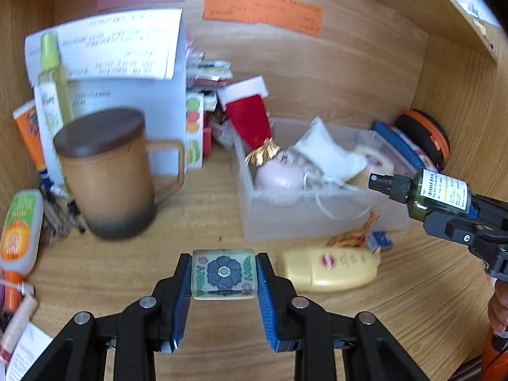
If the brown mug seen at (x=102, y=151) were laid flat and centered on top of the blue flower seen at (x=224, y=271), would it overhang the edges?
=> yes
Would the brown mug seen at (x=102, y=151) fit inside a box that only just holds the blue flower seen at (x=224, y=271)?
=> no
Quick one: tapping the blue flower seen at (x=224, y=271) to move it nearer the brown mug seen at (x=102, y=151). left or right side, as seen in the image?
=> right
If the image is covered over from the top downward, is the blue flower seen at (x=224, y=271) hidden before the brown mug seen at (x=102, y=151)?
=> no
